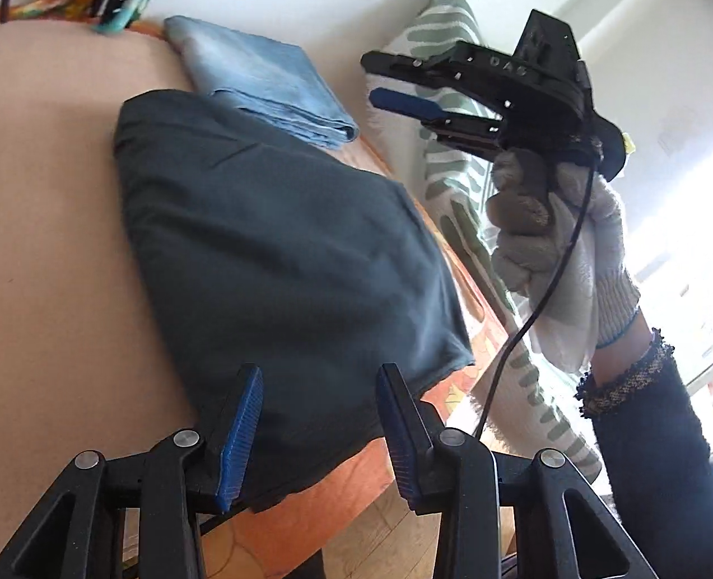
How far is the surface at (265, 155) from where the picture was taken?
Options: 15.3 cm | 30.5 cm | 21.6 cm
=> 21.6 cm
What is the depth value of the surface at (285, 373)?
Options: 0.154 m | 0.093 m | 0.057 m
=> 0.154 m
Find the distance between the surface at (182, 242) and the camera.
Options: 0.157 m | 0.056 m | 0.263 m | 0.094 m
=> 0.157 m
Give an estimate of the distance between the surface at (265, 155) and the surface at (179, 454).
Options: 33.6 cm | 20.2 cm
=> 20.2 cm
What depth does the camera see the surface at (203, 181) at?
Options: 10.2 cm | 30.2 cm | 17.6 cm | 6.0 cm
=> 17.6 cm
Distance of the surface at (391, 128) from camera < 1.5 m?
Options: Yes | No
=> Yes
